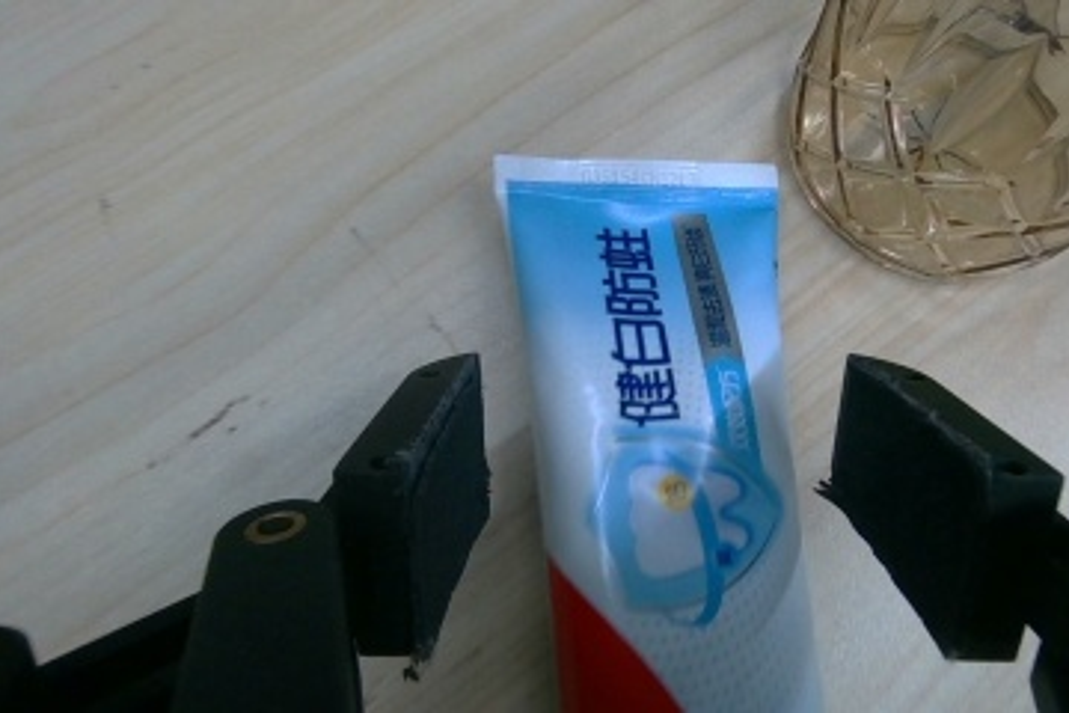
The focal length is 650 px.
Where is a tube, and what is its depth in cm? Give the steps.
Location: (660, 432)
Endpoints: (539, 443), (784, 423)
Apparent size = √((784 − 539)² + (443 − 423)²) = 246 px
Physical size ≈ 4.1 cm
Depth = focal length × physical size / apparent size = 650 × 4.1 / 246 = 10.8 cm
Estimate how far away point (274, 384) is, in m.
0.13
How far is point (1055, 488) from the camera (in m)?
0.07
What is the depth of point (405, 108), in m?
0.14
